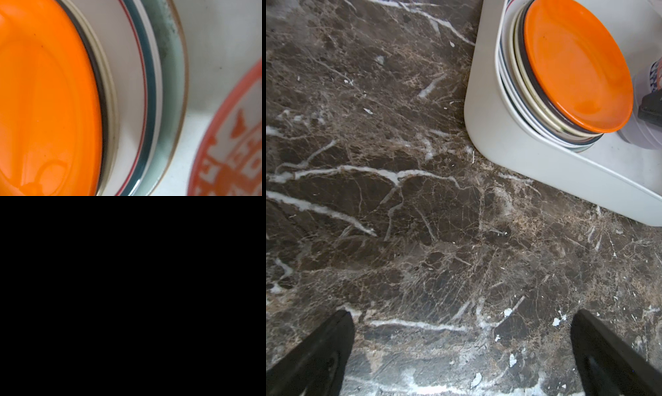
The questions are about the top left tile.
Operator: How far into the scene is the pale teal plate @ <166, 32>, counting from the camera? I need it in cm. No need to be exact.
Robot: I'd estimate 12cm.
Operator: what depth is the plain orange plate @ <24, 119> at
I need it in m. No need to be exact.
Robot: That's 0.14m.
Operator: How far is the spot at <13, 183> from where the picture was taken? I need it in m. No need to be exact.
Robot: Somewhere near 0.15m.
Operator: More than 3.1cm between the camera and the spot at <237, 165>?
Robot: Yes
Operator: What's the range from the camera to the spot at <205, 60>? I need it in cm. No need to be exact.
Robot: 13cm or so.
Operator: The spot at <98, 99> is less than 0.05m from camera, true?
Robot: No
